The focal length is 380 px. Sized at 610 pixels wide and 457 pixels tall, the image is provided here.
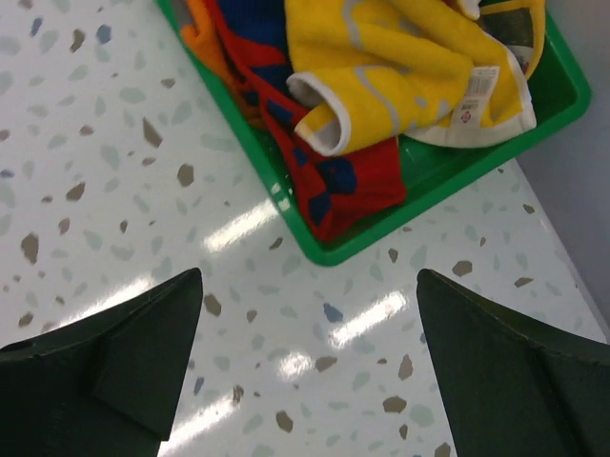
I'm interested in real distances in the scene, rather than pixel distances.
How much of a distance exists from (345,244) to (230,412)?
7.20 inches

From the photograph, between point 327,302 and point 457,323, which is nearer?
point 457,323

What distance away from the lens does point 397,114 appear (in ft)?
0.815

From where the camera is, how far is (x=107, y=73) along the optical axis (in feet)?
1.018

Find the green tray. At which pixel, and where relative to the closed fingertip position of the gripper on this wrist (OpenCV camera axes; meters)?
(315, 243), offset (0.003, -0.012, 0.115)

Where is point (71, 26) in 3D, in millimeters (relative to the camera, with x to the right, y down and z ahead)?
(-200, -173, 307)

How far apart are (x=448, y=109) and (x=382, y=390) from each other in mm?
244

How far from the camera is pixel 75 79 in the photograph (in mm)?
308

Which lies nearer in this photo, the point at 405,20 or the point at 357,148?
the point at 357,148

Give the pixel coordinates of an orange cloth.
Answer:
(195, 29)

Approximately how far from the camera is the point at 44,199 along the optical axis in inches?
12.09

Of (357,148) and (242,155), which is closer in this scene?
(357,148)

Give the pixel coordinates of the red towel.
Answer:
(348, 182)

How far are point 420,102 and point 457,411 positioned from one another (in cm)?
22.4

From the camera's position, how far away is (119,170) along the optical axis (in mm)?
312

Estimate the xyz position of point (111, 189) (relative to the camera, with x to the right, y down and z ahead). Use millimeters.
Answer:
(-168, -37, 311)

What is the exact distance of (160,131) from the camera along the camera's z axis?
31.4cm

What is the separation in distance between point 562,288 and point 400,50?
26.1 cm

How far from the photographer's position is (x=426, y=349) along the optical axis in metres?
0.334

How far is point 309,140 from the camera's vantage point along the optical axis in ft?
0.780

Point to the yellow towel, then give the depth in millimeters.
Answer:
(400, 67), 271 millimeters
